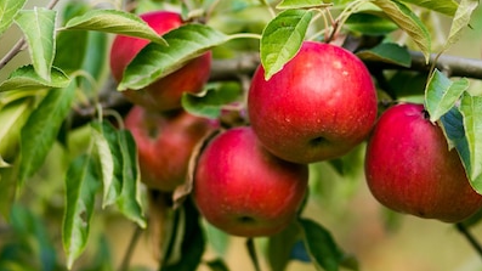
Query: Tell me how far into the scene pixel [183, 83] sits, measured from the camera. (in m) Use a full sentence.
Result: Pixel [183, 83] is at a depth of 0.708 m.
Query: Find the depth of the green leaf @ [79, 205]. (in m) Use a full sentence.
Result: The z-distance from the camera to the green leaf @ [79, 205] is 0.706 m.
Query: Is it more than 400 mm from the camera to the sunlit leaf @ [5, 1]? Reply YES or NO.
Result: YES
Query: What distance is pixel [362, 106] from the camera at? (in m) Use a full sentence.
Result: Pixel [362, 106] has a depth from the camera of 0.654 m.
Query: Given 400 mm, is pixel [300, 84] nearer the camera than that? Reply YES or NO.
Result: NO
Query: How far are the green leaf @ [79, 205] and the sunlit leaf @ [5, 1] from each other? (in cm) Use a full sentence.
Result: Measured in 3D, the distance from the green leaf @ [79, 205] to the sunlit leaf @ [5, 1] is 14.1 cm.
